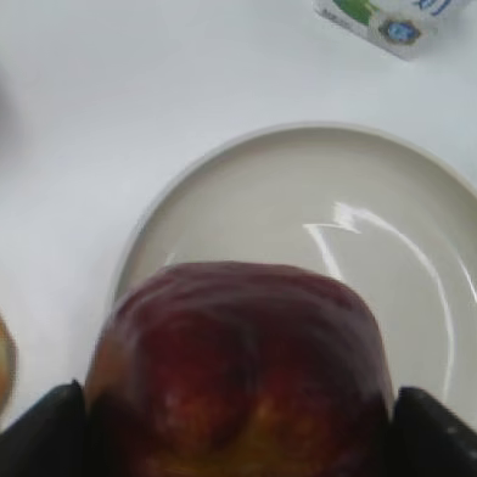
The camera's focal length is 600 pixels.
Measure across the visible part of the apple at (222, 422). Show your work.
True size ≈ 5.5 cm
Edge pixels: (90, 422), (388, 422)
Apparent size = 388 − 90 = 298 px
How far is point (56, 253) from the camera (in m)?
0.270
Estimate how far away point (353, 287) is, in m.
0.294
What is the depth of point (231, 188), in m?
0.290
